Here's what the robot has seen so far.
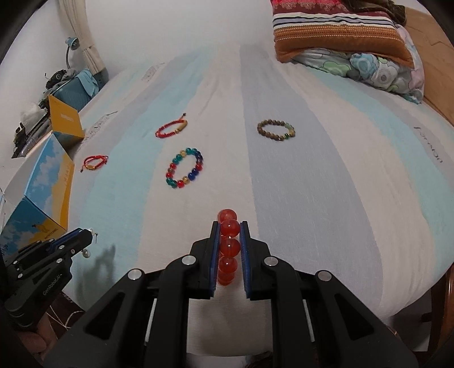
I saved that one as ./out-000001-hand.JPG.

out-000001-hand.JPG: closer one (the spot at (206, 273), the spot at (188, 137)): The spot at (206, 273).
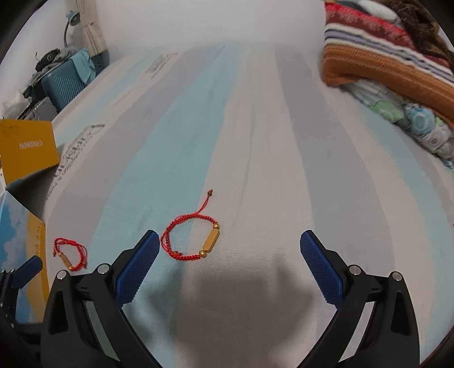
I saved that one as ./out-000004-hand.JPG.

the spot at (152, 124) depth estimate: 34.1 centimeters.
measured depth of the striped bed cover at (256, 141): 29.9 centimeters.
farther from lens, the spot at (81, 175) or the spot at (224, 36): The spot at (224, 36).
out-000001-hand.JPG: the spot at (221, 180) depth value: 23.6 centimeters.
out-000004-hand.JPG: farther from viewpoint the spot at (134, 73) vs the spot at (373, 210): The spot at (134, 73).
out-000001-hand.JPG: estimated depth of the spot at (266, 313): 13.4 centimeters.
